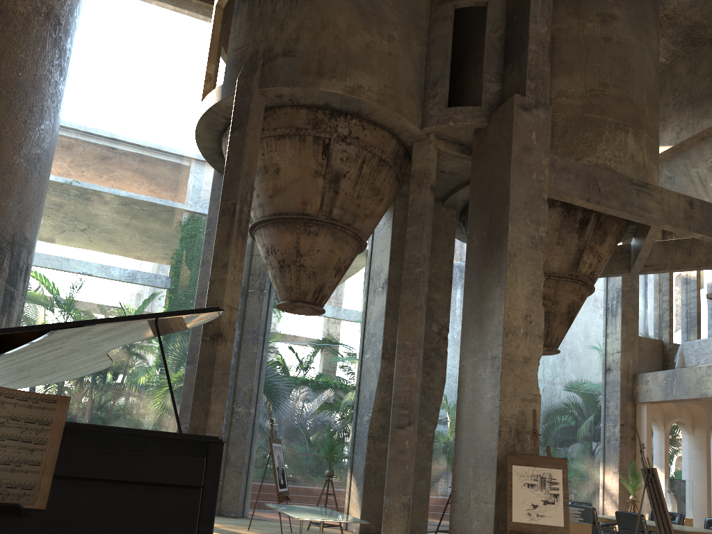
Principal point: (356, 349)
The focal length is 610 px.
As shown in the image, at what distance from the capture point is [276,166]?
30.6ft

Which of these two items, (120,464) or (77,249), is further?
(77,249)

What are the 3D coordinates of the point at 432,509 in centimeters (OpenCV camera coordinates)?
(518, 1087, 4160)

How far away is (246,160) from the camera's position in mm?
8437

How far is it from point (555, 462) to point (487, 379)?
1.39 metres

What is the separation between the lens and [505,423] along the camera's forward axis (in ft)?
25.2

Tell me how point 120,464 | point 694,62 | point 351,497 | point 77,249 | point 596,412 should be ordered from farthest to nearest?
1. point 596,412
2. point 77,249
3. point 694,62
4. point 351,497
5. point 120,464

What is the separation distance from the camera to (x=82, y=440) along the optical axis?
4.36ft

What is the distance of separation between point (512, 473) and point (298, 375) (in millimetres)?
39791

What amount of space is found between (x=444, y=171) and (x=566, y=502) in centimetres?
625

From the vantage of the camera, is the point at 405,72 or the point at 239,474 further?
the point at 239,474

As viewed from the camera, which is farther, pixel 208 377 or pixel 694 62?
pixel 694 62

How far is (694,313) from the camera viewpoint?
53.2 ft

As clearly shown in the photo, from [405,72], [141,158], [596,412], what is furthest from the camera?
[596,412]

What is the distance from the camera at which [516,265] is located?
8.09 meters

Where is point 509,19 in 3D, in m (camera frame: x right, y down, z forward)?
(2.34, -5.03, 9.32)

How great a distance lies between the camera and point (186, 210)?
46.9 meters

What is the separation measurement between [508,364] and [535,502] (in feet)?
5.74

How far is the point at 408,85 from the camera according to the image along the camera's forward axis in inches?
362

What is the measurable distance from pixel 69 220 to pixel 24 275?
41962 mm

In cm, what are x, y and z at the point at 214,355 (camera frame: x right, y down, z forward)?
(-183, 8, 792)

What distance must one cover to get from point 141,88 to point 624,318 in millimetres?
21334

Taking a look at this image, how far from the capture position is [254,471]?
1623 inches
